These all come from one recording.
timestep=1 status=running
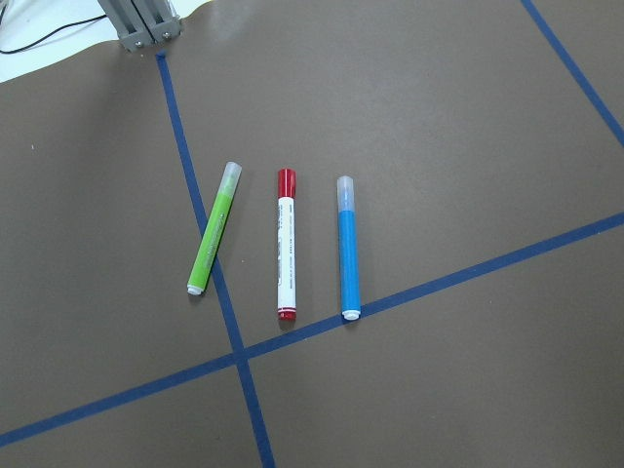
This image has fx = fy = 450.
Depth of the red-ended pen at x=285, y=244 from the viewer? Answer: The depth at the red-ended pen at x=285, y=244 is 40.3 centimetres.
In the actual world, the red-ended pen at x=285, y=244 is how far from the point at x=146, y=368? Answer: The estimated distance from the point at x=146, y=368 to the red-ended pen at x=285, y=244 is 16.1 centimetres.
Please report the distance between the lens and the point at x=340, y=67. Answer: The camera is separated from the point at x=340, y=67 by 48.4 centimetres.
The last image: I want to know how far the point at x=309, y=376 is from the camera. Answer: The point at x=309, y=376 sits 37.2 centimetres from the camera.
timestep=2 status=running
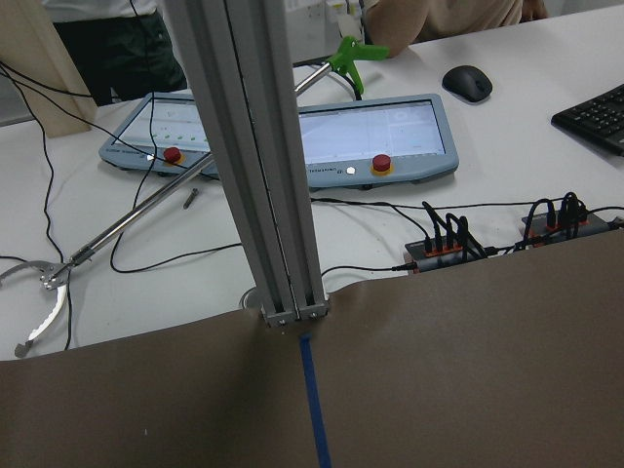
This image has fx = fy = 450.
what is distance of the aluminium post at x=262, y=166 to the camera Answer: Measured from the camera, the aluminium post at x=262, y=166 is 31.8 centimetres away.
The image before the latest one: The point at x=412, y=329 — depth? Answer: The depth at the point at x=412, y=329 is 37.7 centimetres.
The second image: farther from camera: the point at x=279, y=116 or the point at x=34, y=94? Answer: Between the point at x=279, y=116 and the point at x=34, y=94, the more distant from the lens is the point at x=34, y=94.
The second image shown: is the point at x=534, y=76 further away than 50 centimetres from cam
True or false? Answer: True.
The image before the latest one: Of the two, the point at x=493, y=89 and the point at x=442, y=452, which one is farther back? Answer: Checking the point at x=493, y=89 against the point at x=442, y=452, the farther from the camera turns out to be the point at x=493, y=89.
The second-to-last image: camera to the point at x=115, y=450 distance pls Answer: The camera sees the point at x=115, y=450 at a depth of 36.8 centimetres.
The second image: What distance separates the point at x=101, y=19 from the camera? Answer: From the lens, the point at x=101, y=19 is about 116.3 centimetres away.
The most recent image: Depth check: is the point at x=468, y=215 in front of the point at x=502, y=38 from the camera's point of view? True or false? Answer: True.
